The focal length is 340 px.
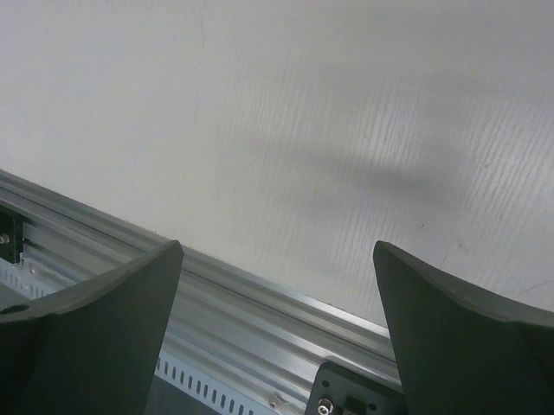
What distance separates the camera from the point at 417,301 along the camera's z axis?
10.3 cm

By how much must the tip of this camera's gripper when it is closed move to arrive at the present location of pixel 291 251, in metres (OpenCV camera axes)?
(0.013, 0.015, 0.134)

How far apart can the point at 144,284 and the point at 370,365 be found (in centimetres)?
22.7

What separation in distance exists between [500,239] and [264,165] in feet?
0.580

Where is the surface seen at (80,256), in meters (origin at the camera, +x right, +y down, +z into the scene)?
(-0.234, 0.053, 0.398)

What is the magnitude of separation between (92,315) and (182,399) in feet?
1.152

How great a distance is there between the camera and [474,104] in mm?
211

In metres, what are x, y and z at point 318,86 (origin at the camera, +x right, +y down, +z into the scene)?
(0.030, -0.092, 0.248)

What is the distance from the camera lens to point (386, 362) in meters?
0.271

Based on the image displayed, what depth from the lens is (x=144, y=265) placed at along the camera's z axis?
111 mm

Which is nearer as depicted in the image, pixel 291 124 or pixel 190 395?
pixel 291 124

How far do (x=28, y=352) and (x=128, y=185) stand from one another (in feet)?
1.011

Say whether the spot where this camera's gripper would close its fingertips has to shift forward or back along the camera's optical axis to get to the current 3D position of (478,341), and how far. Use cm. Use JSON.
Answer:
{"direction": "back", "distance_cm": 7.7}

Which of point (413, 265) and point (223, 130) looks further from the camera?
point (223, 130)

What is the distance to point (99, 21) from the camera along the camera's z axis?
320mm

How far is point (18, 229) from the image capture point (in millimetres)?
431

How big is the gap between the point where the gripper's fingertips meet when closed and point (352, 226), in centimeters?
12.3

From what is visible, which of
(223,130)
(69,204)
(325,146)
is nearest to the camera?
(325,146)

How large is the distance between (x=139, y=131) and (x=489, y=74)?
0.949 feet

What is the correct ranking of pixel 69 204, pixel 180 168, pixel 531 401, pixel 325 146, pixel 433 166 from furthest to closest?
1. pixel 69 204
2. pixel 180 168
3. pixel 325 146
4. pixel 433 166
5. pixel 531 401

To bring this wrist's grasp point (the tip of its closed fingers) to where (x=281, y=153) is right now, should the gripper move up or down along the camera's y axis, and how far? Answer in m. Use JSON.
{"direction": "up", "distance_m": 0.064}

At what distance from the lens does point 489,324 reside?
6.8cm

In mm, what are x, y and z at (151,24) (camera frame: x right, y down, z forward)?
(-113, -166, 297)

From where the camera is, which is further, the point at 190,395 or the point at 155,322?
the point at 190,395

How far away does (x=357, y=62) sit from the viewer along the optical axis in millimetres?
234

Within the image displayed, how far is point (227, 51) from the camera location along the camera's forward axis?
0.272m

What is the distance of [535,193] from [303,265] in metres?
0.167
